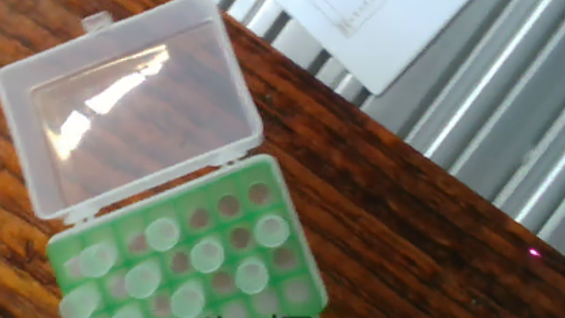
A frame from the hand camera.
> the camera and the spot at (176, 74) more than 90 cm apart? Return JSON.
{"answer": false}
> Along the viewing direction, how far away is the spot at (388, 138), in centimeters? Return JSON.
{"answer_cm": 44.8}
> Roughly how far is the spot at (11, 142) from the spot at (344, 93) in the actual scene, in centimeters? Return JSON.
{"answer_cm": 24.5}
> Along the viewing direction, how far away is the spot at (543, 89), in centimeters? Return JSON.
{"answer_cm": 45.1}
